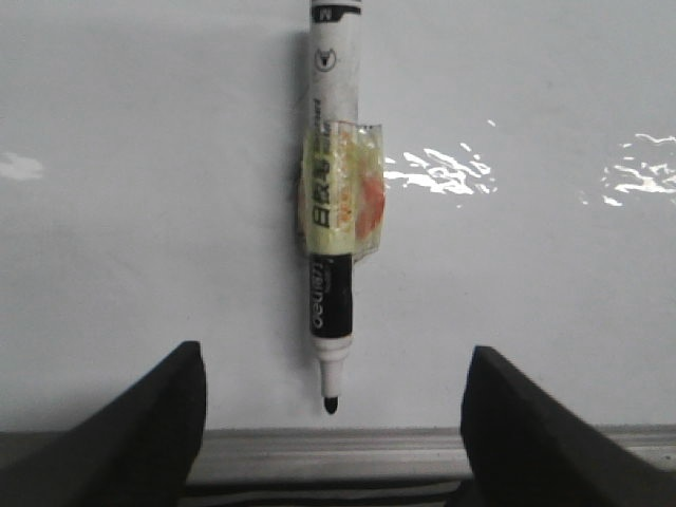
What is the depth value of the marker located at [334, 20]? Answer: It's about 0.149 m away.
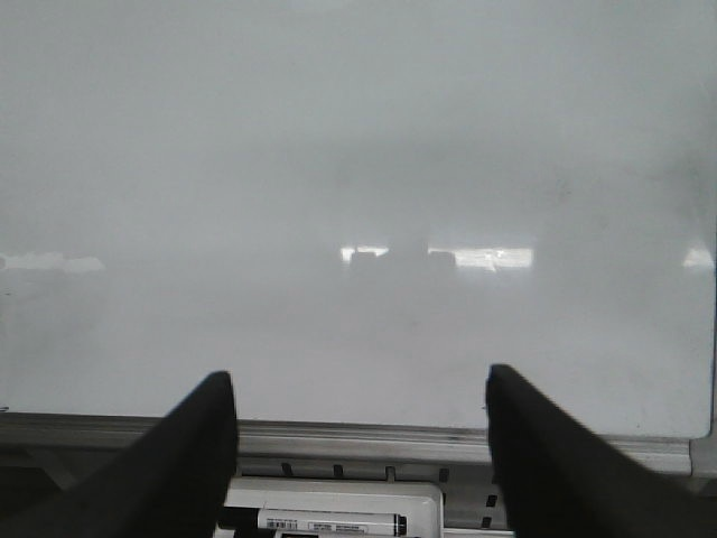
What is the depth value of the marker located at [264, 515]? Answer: It's about 0.423 m away.
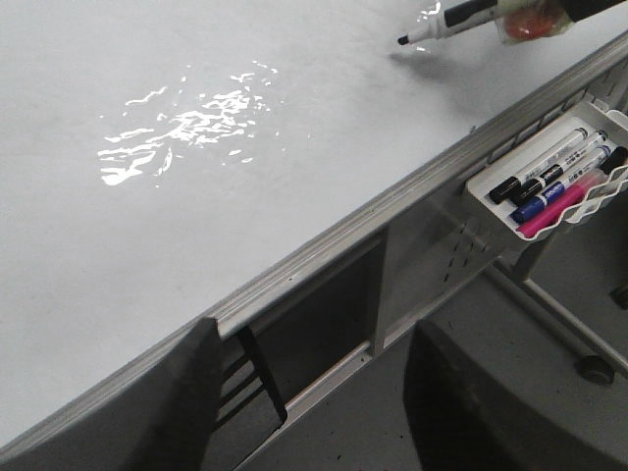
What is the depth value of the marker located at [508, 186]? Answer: It's about 0.500 m away.
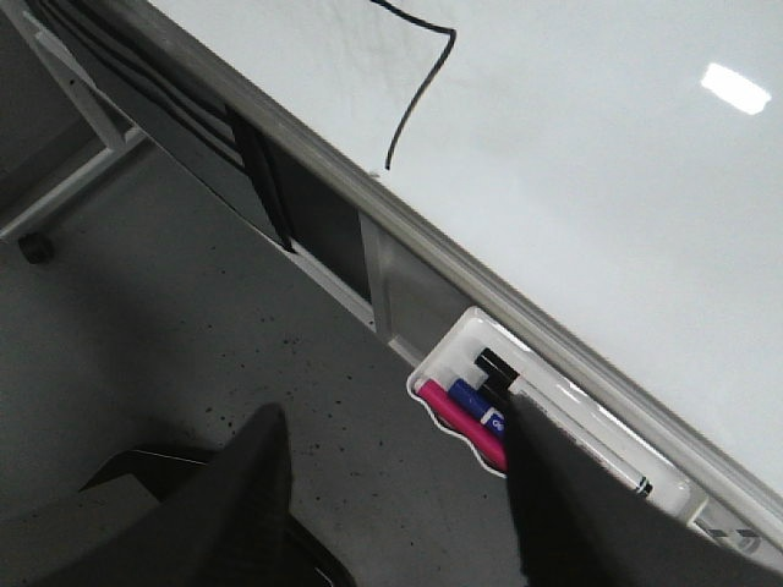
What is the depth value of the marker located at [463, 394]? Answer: It's about 0.434 m away.
